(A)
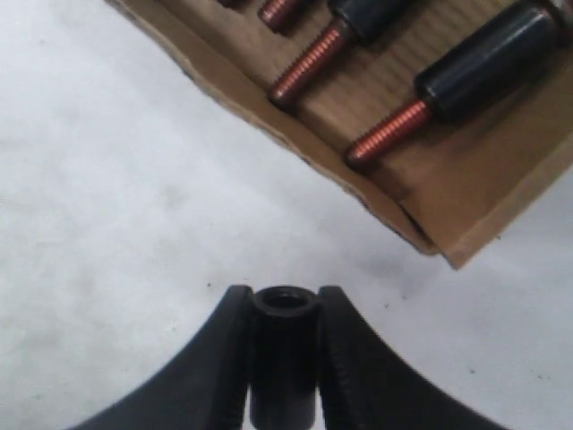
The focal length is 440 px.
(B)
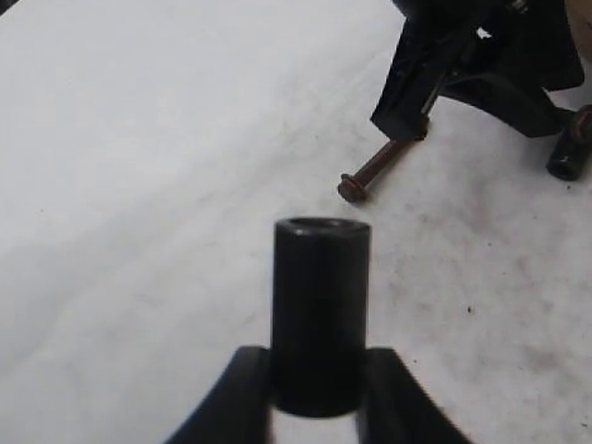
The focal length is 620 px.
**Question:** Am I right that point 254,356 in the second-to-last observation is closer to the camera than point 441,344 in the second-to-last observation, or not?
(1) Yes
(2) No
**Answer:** (1)

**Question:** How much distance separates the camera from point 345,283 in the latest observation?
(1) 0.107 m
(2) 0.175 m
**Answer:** (1)

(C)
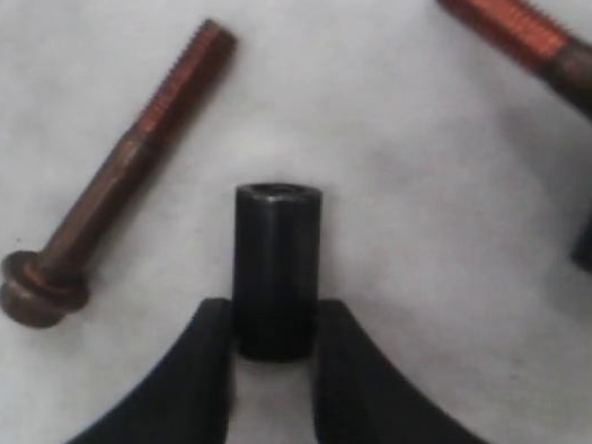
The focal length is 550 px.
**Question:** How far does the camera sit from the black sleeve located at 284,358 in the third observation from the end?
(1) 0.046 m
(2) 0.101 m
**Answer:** (2)

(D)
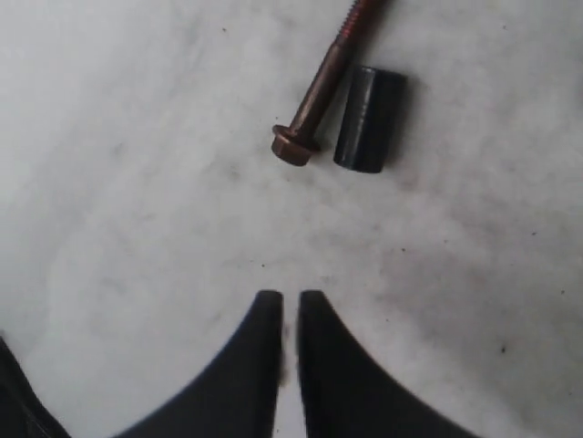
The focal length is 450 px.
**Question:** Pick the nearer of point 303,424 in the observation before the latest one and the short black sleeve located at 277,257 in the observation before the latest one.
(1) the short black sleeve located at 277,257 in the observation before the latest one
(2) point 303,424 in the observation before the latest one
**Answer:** (1)

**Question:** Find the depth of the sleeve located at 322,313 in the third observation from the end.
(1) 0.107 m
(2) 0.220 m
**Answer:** (1)

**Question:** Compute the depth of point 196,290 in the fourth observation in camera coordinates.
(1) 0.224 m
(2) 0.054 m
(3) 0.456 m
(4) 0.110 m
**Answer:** (1)

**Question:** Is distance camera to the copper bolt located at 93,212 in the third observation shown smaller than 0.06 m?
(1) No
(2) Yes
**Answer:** (1)

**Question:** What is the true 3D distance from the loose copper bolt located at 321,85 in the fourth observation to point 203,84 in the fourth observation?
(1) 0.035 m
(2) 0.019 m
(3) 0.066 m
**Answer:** (3)

